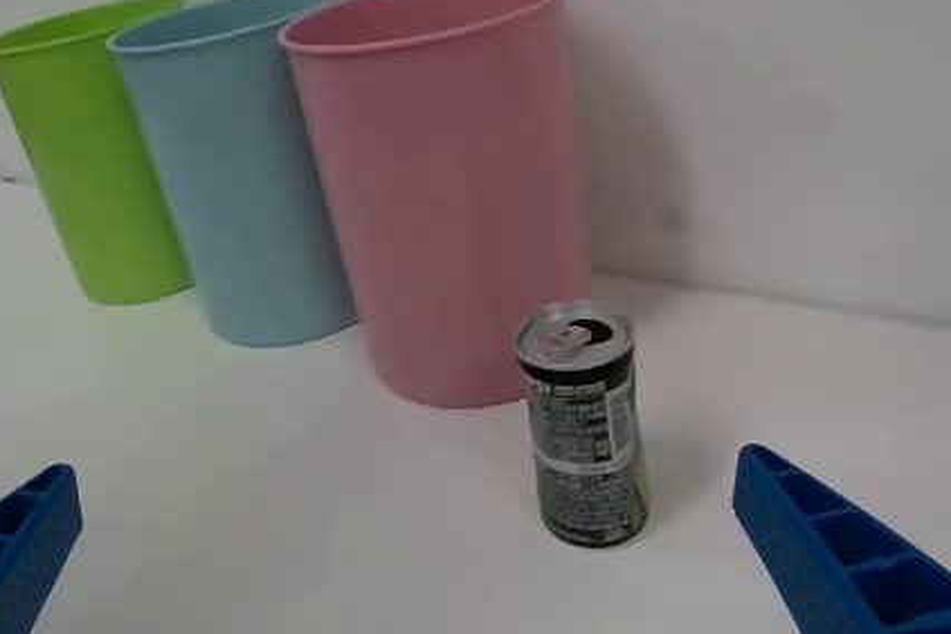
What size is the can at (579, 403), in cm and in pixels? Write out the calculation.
Real size: about 11.2 cm
Opposite edges: (570, 301), (593, 547)
Size in pixels = sqrt((593 - 570)^2 + (547 - 301)^2) = 247 px
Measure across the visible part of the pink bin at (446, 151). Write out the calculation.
Real size: about 14.1 cm
Opposite edges: (332, 208), (577, 177)
Size in pixels = sqrt((577 - 332)^2 + (208 - 177)^2) = 247 px
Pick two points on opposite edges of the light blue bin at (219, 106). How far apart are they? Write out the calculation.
Real size: about 26.4 cm
Opposite edges: (218, 1), (299, 340)
Size in pixels = sqrt((299 - 218)^2 + (340 - 1)^2) = 349 px
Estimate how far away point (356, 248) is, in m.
0.51
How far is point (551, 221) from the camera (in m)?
0.49
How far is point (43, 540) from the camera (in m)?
0.12
